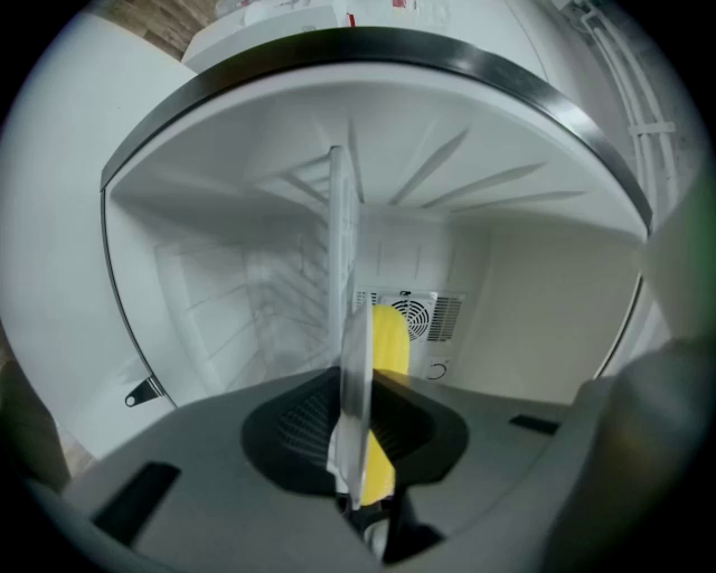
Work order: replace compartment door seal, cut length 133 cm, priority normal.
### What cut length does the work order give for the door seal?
133 cm

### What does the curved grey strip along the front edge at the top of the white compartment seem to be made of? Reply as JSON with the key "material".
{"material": "metal"}

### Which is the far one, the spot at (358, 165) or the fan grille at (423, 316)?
The fan grille at (423, 316) lies farther out.

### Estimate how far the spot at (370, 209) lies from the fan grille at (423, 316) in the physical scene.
About 190 mm.

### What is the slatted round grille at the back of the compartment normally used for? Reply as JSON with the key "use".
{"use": "letting air flow through while covering a fan"}

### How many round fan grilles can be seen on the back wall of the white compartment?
There is one round fan grille.

